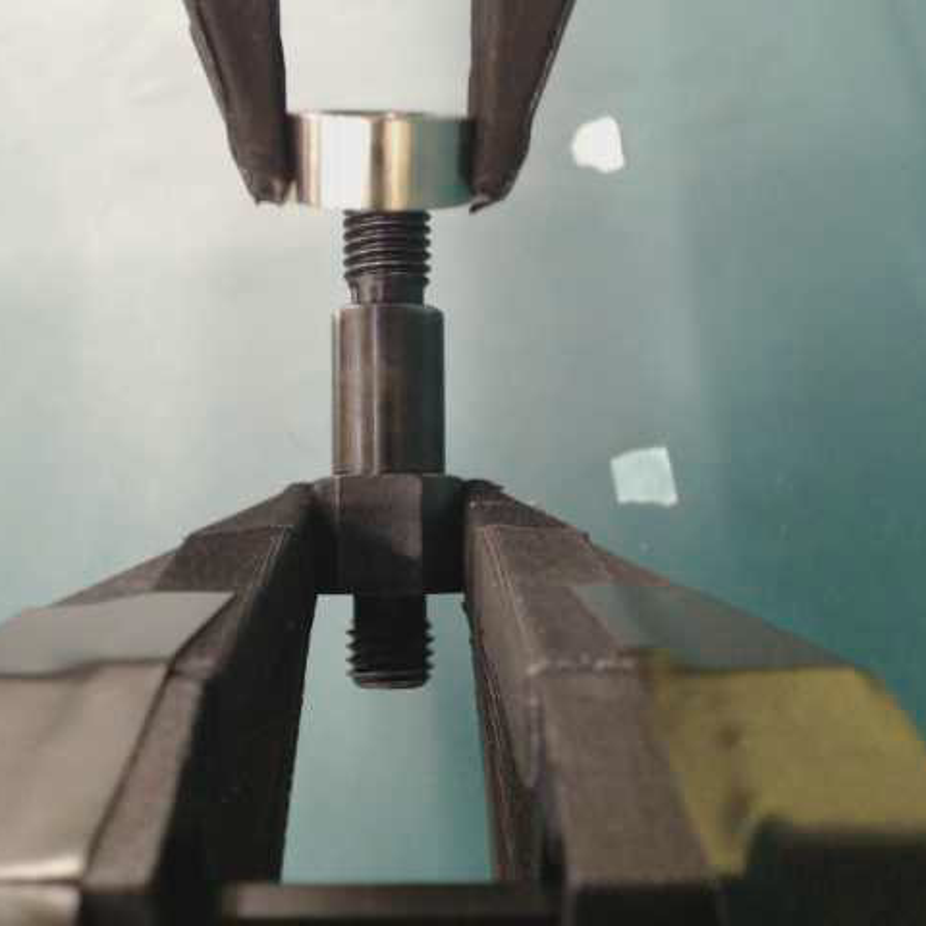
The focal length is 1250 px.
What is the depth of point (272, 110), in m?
0.130
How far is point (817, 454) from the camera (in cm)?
24.5
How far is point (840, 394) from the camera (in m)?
0.250
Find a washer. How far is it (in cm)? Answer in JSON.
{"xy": [381, 159], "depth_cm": 15.0}
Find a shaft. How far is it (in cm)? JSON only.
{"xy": [388, 396], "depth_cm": 15.4}
